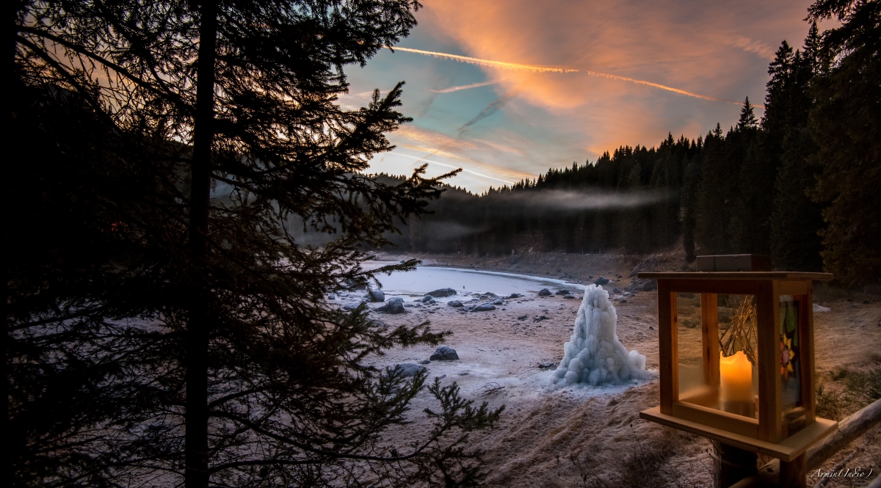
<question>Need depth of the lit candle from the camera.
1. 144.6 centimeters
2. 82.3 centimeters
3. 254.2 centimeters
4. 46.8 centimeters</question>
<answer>2</answer>
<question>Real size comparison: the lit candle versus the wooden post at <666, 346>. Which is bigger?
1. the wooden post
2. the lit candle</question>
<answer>1</answer>
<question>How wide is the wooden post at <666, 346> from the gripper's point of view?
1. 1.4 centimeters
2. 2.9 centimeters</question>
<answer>2</answer>
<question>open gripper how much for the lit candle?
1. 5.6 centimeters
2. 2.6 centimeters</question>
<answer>1</answer>
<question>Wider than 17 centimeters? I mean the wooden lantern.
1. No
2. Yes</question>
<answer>2</answer>
